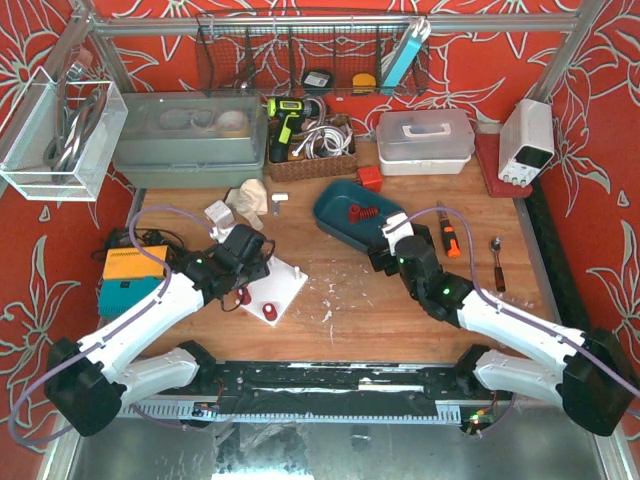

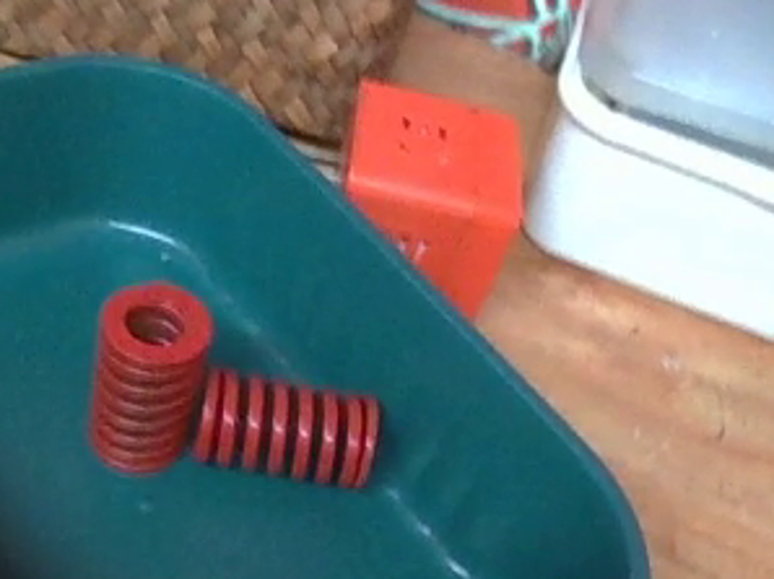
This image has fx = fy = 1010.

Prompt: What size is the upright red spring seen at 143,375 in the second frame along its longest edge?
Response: 5.8 cm

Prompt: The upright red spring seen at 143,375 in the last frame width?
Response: 2.8 cm

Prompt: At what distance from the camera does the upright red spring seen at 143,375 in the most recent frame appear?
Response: 26.7 cm

